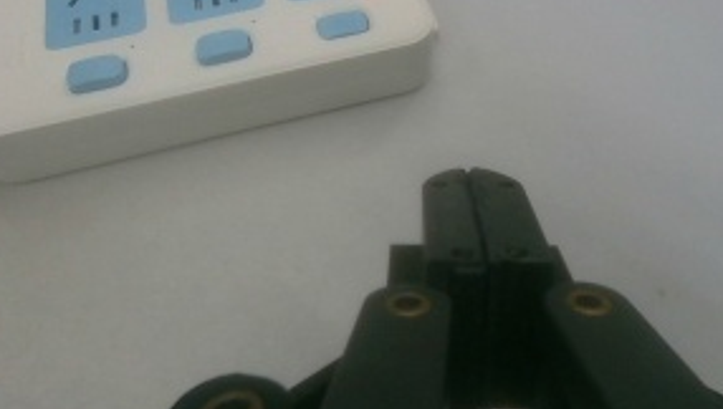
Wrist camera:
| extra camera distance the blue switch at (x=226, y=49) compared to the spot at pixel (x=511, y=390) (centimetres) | 10.7 |
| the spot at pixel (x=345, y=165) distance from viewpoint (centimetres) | 20.2 |
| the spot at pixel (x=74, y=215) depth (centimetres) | 20.0 |
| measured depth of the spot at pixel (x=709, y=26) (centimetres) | 22.1 |
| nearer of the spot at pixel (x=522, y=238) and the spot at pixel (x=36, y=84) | spot at pixel (x=522, y=238) |
